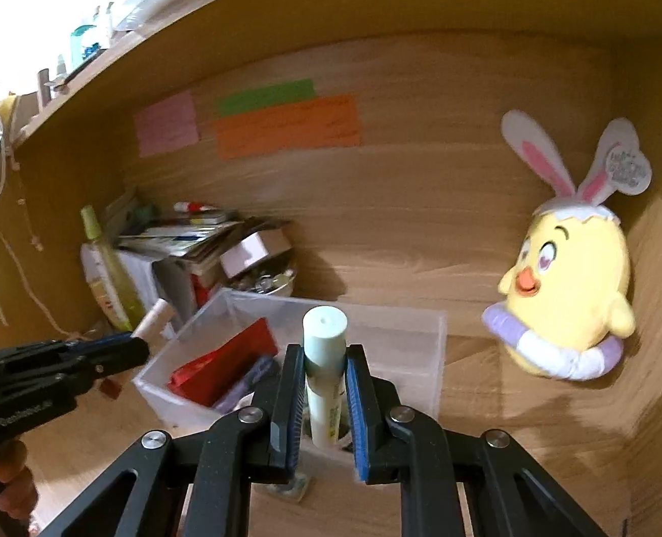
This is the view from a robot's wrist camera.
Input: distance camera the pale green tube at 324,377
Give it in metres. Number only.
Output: 0.117
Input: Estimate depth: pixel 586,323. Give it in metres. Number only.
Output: 0.199
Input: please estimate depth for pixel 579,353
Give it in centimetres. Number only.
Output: 19.5
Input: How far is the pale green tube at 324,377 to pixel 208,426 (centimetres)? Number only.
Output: 18.0
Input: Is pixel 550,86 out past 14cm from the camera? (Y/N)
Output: Y
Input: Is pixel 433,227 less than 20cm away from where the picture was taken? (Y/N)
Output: N
